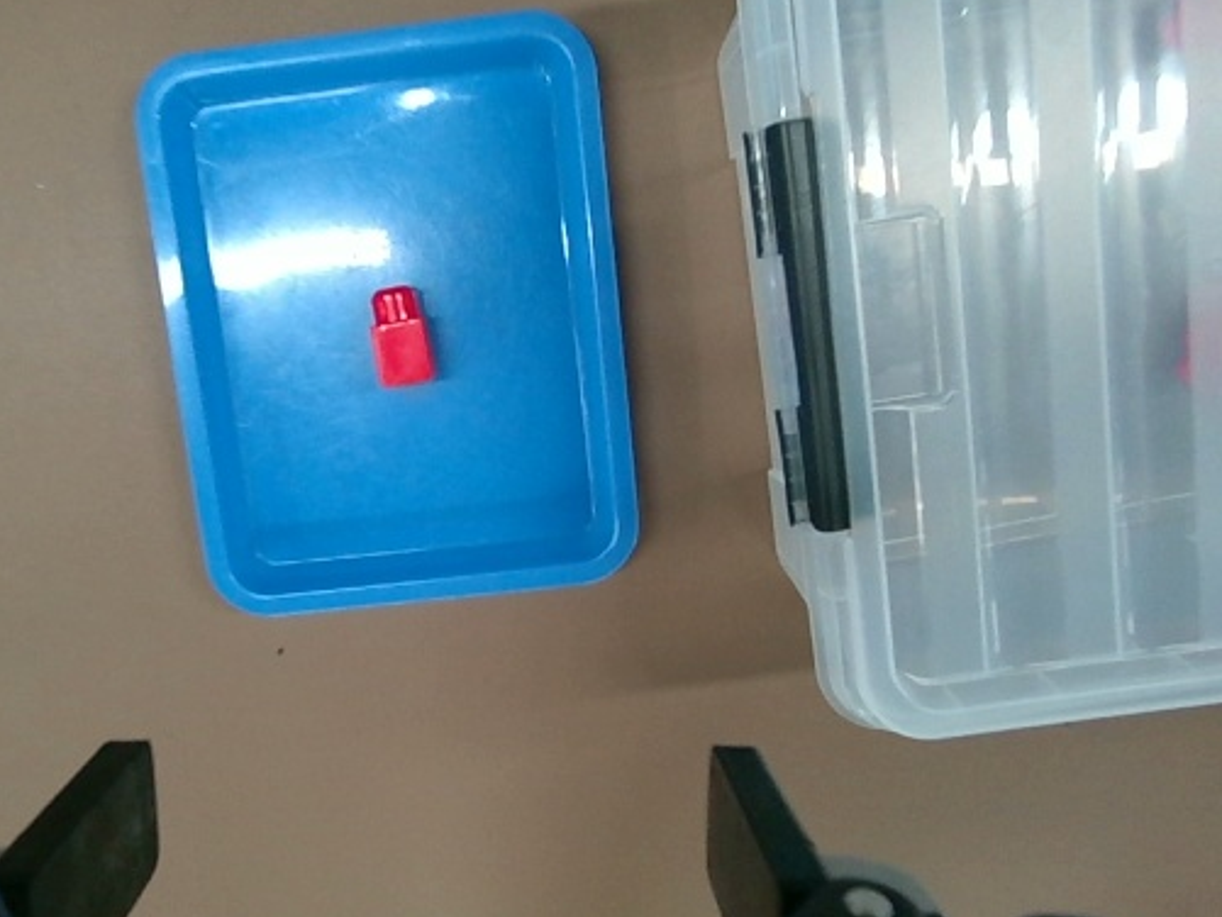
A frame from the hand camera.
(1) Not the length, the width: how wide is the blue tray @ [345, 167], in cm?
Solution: 26.4
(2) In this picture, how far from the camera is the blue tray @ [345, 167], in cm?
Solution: 56.6
